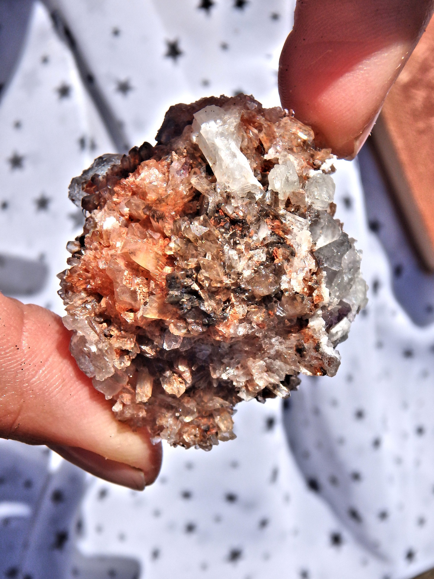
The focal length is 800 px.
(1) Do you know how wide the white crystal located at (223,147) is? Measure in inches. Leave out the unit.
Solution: 0.2
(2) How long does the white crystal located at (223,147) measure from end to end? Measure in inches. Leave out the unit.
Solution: 0.5
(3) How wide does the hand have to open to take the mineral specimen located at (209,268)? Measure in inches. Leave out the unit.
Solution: 1.7
